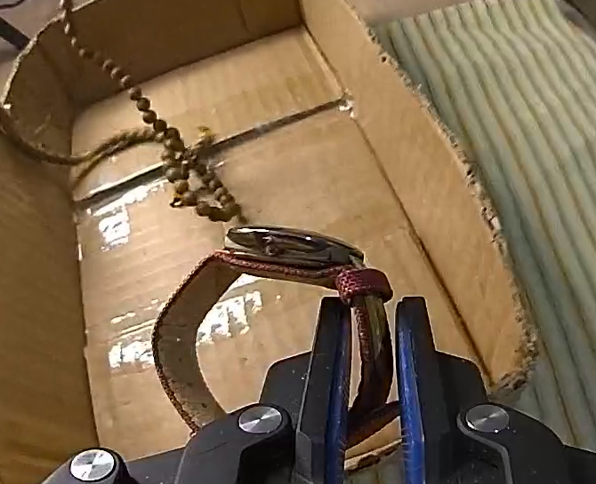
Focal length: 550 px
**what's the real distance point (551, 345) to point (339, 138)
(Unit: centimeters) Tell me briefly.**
Going straight from point (551, 345) to point (339, 138) covers 14 cm.

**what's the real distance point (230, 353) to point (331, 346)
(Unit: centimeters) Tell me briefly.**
Going straight from point (230, 353) to point (331, 346) covers 12 cm.

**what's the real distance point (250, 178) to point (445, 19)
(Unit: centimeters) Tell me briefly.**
Going straight from point (250, 178) to point (445, 19) covers 15 cm.

